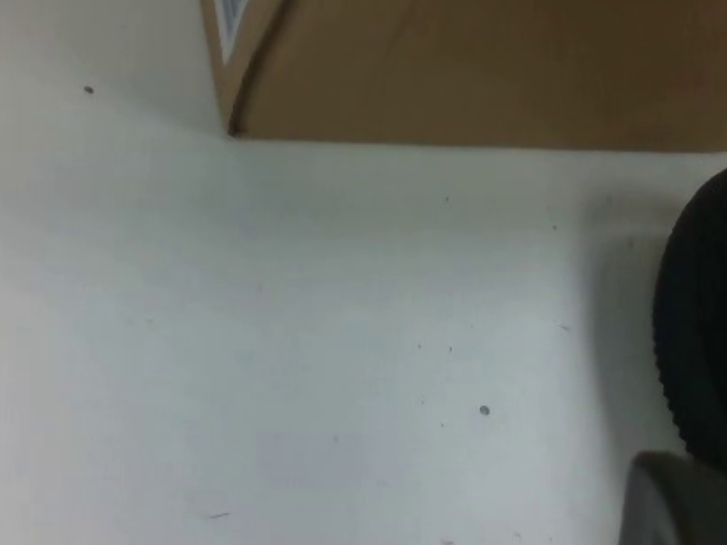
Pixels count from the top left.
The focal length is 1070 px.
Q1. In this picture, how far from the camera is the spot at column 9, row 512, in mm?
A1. ~270 millimetres

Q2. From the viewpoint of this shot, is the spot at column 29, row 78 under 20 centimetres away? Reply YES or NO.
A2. NO

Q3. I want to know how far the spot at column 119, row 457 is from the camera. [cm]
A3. ~28.7 centimetres

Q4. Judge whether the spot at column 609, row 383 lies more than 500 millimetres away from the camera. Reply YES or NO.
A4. NO

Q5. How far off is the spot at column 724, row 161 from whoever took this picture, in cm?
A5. ~42.5 centimetres

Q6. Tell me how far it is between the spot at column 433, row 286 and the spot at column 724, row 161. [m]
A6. ~0.146 metres

